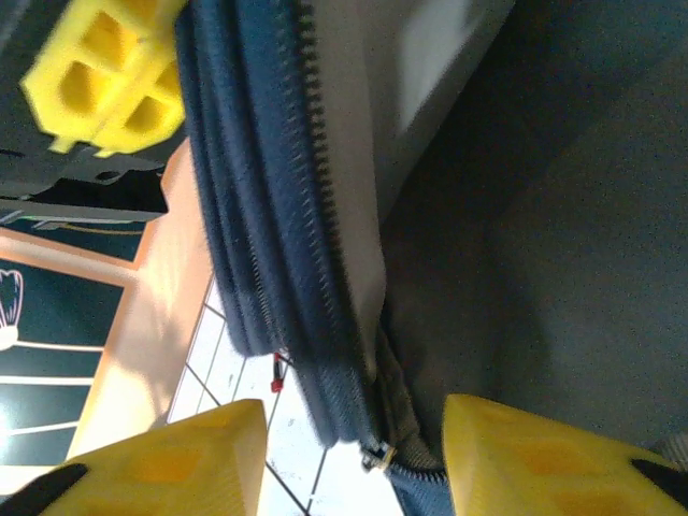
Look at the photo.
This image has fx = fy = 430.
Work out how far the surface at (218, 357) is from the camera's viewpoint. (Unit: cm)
58.7 centimetres.

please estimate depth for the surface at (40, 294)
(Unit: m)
0.639 metres.

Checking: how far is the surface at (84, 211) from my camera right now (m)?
0.114 metres.

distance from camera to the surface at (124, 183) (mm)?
128 millimetres.

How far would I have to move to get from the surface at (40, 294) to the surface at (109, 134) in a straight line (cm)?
68.9 centimetres.

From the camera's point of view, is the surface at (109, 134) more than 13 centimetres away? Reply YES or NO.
NO.

